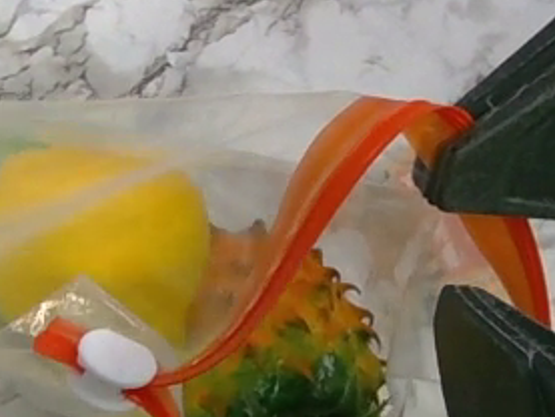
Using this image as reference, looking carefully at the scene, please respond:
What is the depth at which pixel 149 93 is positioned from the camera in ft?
1.486

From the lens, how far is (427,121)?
175 mm

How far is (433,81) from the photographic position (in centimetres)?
56.1

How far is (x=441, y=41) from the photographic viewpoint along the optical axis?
1.888ft

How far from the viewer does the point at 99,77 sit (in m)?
0.441

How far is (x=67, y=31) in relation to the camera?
43.9cm
